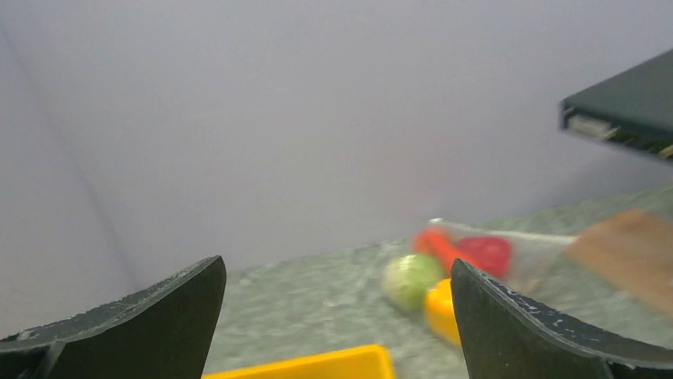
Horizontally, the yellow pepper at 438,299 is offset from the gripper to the right.
